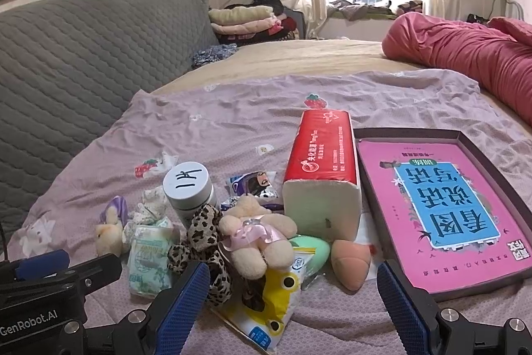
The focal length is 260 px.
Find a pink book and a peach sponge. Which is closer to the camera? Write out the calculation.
Pink book: pixel (448, 217), depth ~ 28.5 cm
Peach sponge: pixel (351, 263), depth ~ 22.7 cm
Comparison: 22.7 < 28.5
Answer: peach sponge
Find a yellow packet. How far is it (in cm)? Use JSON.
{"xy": [271, 300], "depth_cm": 19.6}
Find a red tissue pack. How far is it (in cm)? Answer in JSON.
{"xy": [322, 176], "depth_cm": 23.5}
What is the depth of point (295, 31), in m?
2.260
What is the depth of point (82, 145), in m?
0.556
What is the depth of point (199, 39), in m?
1.364
